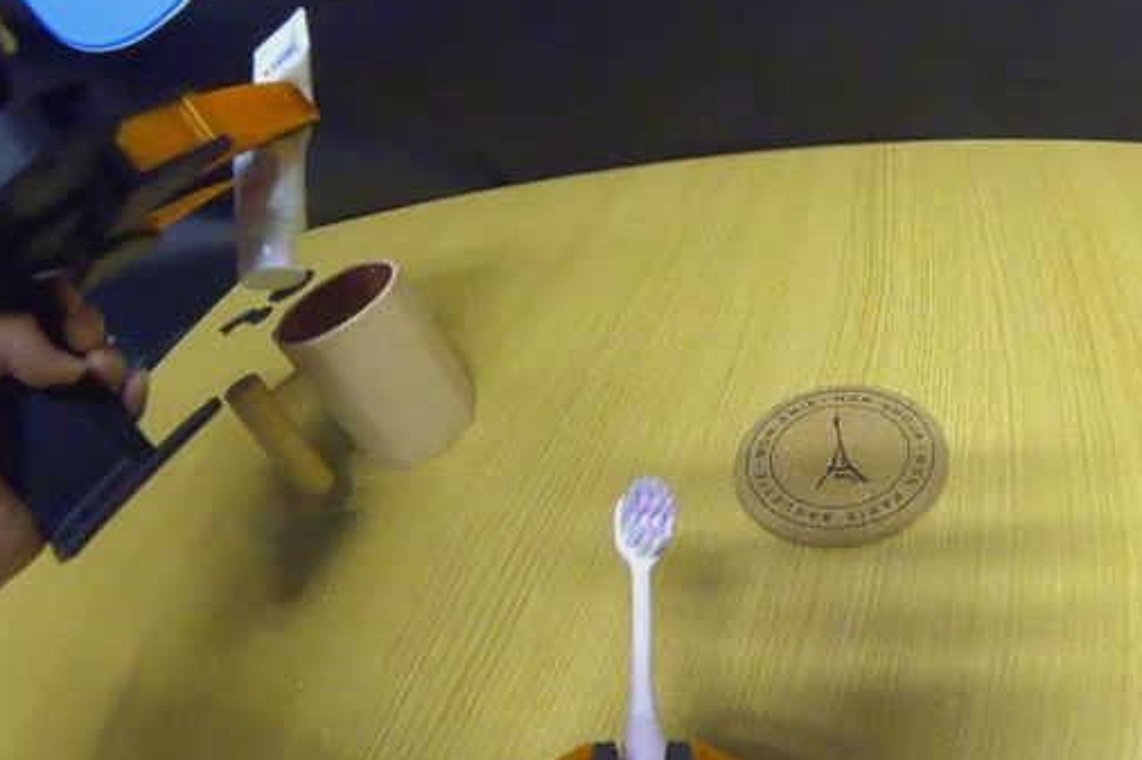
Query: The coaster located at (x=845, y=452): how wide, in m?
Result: 0.089 m
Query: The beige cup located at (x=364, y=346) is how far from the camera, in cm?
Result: 33.2 cm
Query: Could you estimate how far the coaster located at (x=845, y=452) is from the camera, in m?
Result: 0.298 m
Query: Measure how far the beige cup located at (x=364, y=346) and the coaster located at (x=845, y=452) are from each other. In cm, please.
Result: 22.6 cm
